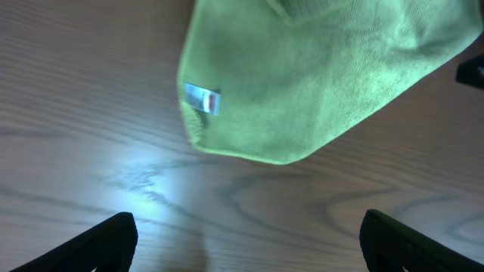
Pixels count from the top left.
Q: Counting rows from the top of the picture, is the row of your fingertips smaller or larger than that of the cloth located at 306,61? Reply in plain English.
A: The row number is larger for the fingertips.
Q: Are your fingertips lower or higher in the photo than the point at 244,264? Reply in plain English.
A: In the photo, the fingertips appear higher than the point at 244,264.
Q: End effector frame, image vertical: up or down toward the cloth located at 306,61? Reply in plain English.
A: Looks like up.
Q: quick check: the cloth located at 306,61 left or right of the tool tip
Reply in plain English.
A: Going by the photo, right.
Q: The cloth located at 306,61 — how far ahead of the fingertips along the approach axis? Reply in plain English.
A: The cloth located at 306,61 is 18.5 centimetres ahead.
